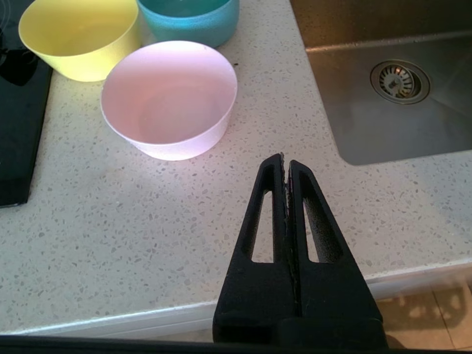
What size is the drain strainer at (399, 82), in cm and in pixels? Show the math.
Real size ~ 11.9 cm
Edges: (371, 82), (428, 82)
Size in the image = 428 - 371 = 57 px
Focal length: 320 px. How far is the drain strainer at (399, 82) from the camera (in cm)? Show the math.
Distance = focal length * real size / size in the image = 320 * 11.9 / 57 = 66.8 cm
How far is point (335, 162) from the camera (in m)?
0.299
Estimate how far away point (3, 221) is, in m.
0.277
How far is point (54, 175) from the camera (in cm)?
29.6
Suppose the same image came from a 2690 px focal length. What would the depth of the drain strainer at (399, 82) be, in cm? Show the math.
Distance = focal length * real size / size in the image = 2690 * 11.9 / 57 = 561.6 cm
